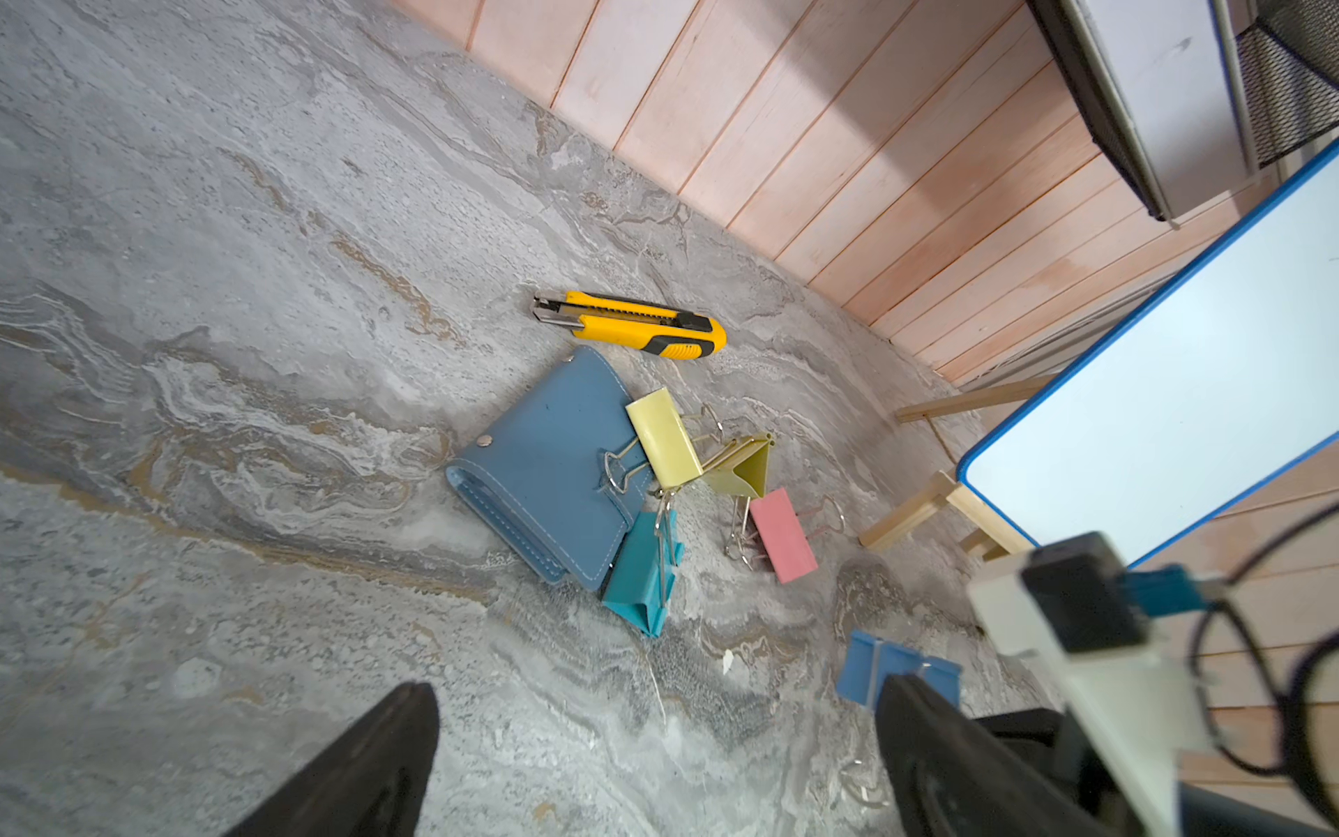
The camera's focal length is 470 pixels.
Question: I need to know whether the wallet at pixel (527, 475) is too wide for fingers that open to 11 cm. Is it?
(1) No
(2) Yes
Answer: 1

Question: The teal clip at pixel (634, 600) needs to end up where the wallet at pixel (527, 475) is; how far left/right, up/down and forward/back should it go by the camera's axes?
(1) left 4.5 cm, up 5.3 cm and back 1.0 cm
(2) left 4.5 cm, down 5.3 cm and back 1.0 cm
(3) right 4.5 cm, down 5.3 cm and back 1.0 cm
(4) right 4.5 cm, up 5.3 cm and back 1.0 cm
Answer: 1

